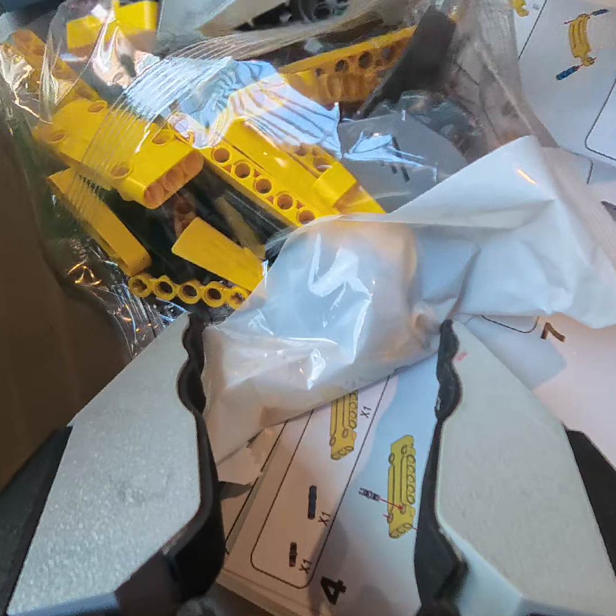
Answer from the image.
1. what is distance of pixel (283, 384) to the camera
Approx. 4.8 inches.
2. Is pixel (72, 444) less than 6 inches out from the lens?
Yes.
3. From the camera, how far is pixel (545, 542)?
Approx. 2.5 inches.
4. How far does pixel (605, 238) lie from the point of view of this shot?
Approx. 4.4 inches.
